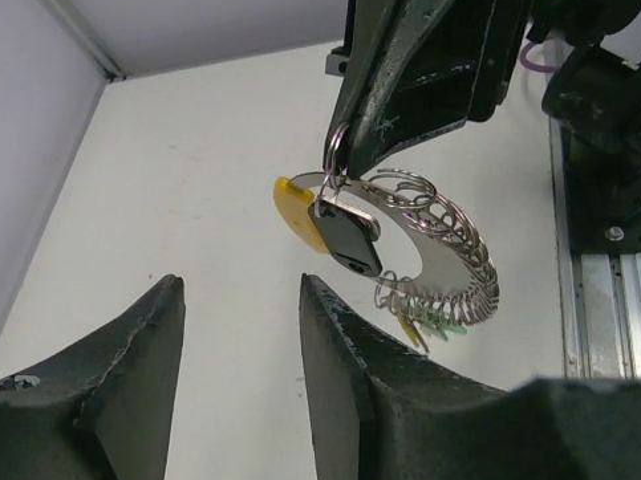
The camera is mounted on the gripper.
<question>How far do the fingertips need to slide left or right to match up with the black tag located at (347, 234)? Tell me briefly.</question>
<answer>Best guess: 0.037 metres right.</answer>
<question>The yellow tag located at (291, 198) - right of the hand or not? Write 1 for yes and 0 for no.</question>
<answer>1</answer>
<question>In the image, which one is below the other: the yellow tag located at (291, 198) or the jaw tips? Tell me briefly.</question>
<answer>In the image, the jaw tips are below the yellow tag located at (291, 198).</answer>
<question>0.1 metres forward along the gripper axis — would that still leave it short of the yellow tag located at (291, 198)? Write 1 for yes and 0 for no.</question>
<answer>0</answer>
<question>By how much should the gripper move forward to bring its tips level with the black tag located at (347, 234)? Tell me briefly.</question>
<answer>Roughly 0.036 metres.</answer>
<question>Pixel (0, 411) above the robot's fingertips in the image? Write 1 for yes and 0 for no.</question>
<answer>0.</answer>
